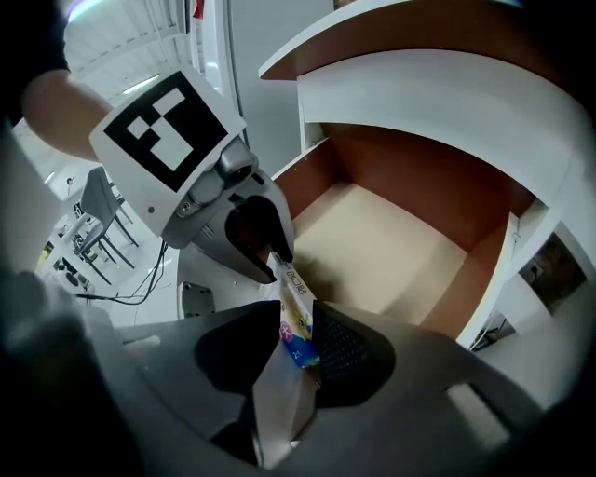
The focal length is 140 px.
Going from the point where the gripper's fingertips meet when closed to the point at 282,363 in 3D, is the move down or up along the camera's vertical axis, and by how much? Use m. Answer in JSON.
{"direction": "down", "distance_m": 0.100}

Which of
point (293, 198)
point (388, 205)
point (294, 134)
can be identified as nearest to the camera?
point (388, 205)

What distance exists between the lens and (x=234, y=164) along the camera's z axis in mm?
85

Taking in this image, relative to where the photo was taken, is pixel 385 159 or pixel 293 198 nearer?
pixel 385 159

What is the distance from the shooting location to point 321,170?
0.266 m

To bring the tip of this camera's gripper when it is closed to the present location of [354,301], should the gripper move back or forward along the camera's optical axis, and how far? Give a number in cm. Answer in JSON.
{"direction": "forward", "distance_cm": 6.9}

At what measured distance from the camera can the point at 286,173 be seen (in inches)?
9.10

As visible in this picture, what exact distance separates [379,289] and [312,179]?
0.225m

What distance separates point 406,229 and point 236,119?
9.83 inches

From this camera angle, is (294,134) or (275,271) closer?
(275,271)

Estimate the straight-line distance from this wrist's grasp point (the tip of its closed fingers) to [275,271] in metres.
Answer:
0.078

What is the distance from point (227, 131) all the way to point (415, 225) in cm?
26.0

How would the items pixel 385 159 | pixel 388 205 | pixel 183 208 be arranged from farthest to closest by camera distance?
pixel 388 205 → pixel 385 159 → pixel 183 208

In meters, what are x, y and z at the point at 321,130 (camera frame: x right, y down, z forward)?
(0.044, -0.192, 0.224)

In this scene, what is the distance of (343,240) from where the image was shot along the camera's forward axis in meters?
0.229

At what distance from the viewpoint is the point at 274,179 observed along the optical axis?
22.7 cm

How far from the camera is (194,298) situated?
0.342 feet

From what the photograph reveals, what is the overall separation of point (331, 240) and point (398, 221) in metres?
0.115

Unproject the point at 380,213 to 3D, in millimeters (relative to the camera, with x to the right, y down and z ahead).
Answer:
(143, -36, 221)

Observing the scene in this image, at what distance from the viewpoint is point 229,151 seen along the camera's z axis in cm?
8.3

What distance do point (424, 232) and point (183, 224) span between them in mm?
291

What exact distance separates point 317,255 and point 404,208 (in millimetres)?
171

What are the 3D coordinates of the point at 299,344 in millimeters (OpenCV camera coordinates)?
(2, 131, 143)

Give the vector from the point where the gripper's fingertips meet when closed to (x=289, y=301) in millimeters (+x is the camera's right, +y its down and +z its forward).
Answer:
(-3, 26, 51)

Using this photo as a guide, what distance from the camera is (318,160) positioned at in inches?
9.74

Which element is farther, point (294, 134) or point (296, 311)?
point (294, 134)

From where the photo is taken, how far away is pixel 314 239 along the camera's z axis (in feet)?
0.839
